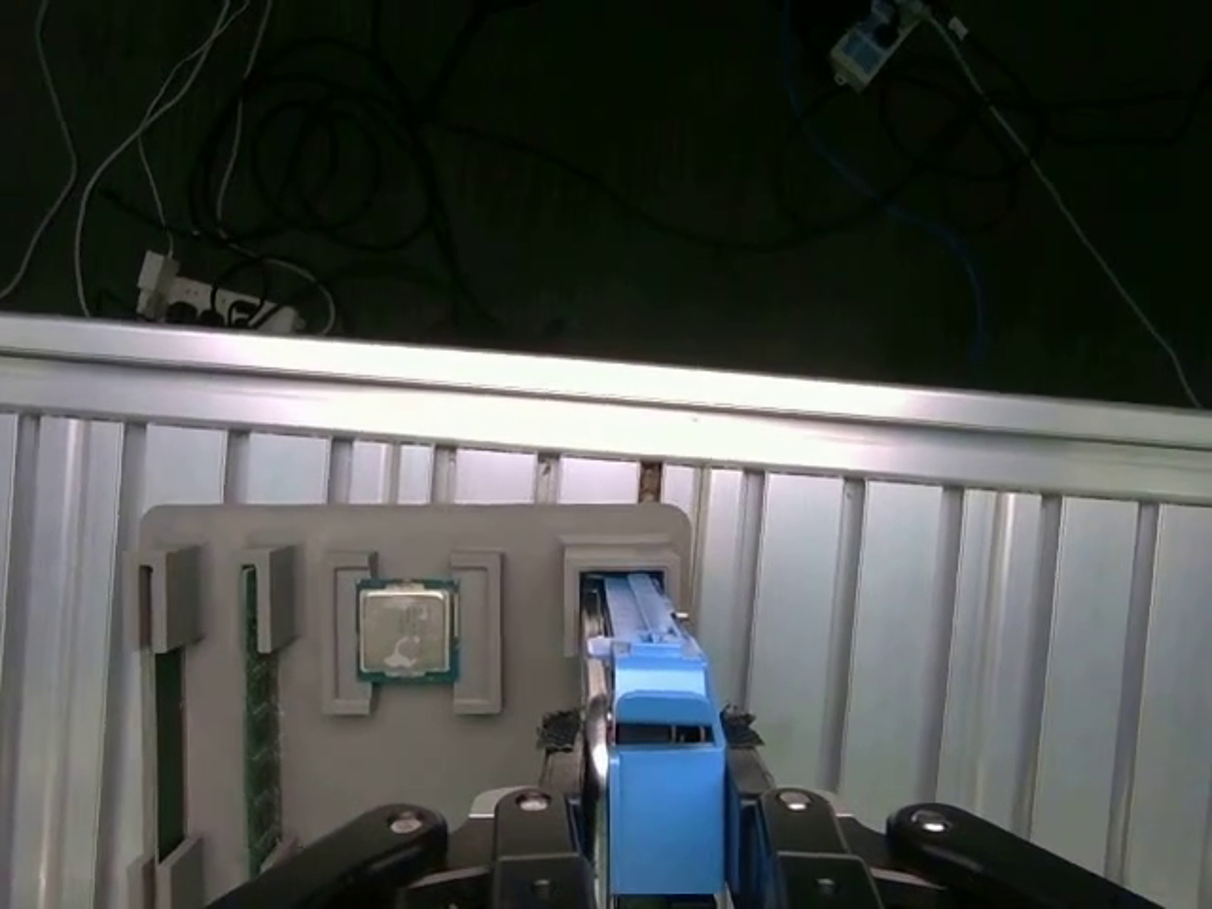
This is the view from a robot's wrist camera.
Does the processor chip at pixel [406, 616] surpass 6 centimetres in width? No
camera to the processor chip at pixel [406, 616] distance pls 27.0 centimetres
